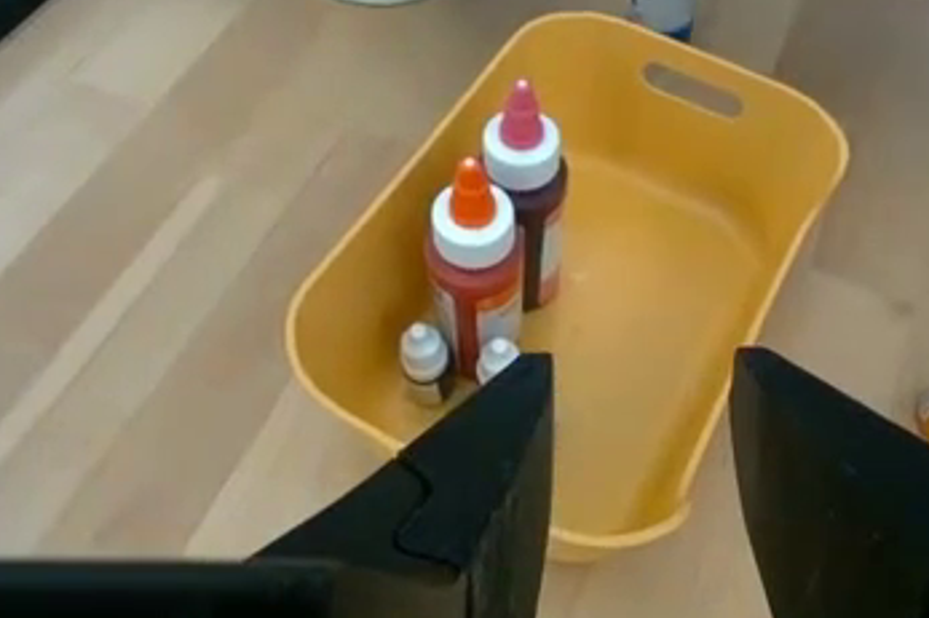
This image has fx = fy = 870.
Is the gripper's aim within 0.05 meters of the pink-tipped bottle at <523, 137>? Answer yes or no. Yes
State whether the gripper appears to the left or right of the orange tray at <708, 153> in the photo. Left
